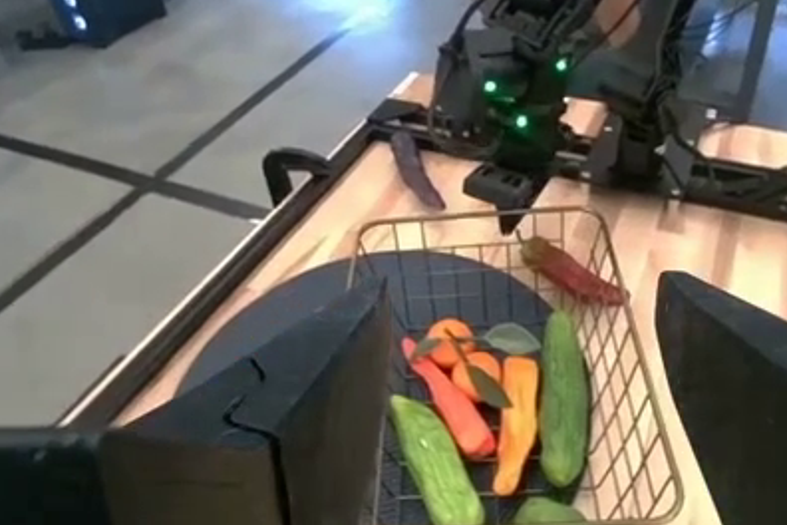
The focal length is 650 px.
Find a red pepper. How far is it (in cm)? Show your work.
Position in the image: (543, 255)
Opposite edges: (522, 242), (616, 305)
Apparent span = √((616 − 522)² + (305 − 242)²) = 113 px
Physical span ≈ 11.9 cm
Depth = focal length × physical span / apparent span = 650 × 11.9 / 113 = 68.5 cm
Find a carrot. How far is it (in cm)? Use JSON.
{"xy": [468, 426], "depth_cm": 51.8}
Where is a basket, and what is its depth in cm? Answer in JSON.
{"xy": [450, 265], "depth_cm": 71.4}
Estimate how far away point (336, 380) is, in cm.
7.5
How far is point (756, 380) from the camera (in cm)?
7.5
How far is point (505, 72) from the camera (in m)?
0.553
